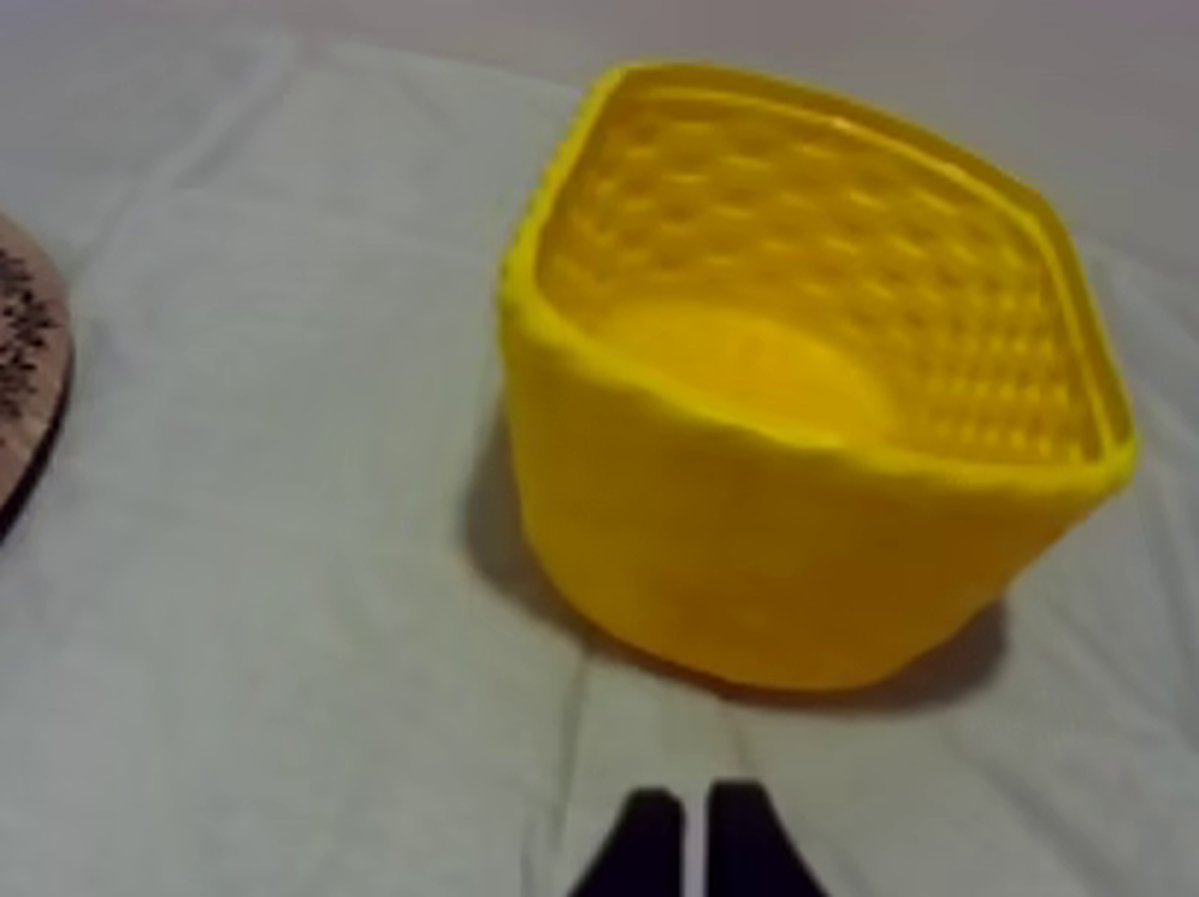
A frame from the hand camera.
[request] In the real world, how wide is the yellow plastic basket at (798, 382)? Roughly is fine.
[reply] The width of the yellow plastic basket at (798, 382) is 16 cm.
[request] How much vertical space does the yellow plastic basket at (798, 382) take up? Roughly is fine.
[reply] The yellow plastic basket at (798, 382) rises 11 cm from the table.
